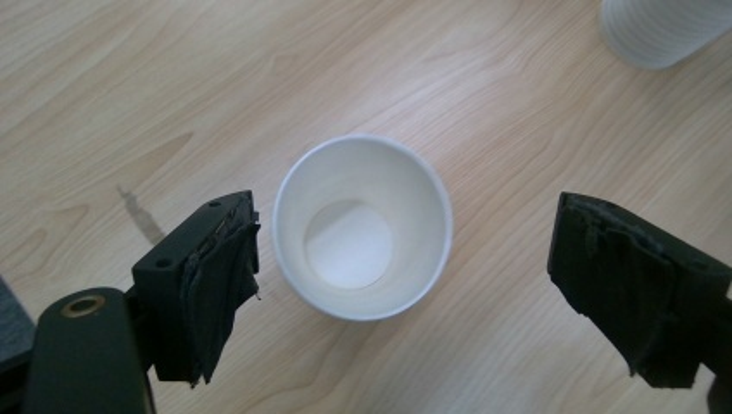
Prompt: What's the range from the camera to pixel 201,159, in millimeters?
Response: 227 millimeters from the camera.

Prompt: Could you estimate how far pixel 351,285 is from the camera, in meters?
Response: Maybe 0.219 meters.

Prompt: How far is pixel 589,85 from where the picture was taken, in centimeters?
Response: I'd estimate 26.6 centimeters.

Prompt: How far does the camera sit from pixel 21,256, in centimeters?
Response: Pixel 21,256 sits about 20.6 centimeters away.

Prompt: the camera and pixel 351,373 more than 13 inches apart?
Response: no

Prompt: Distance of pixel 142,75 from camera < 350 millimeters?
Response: yes

